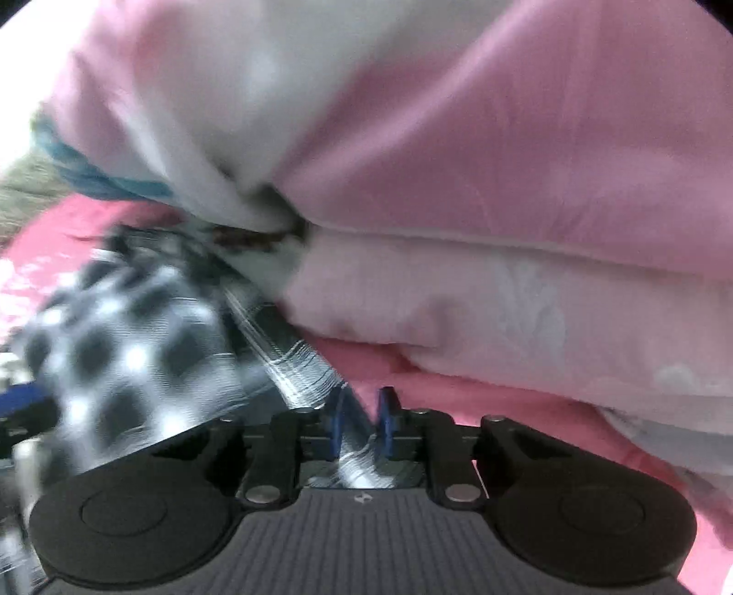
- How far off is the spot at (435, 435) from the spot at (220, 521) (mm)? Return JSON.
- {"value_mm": 56}
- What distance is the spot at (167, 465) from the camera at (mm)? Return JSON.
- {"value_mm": 60}
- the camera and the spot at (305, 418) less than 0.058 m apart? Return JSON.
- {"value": false}
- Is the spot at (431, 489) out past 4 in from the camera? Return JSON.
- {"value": false}
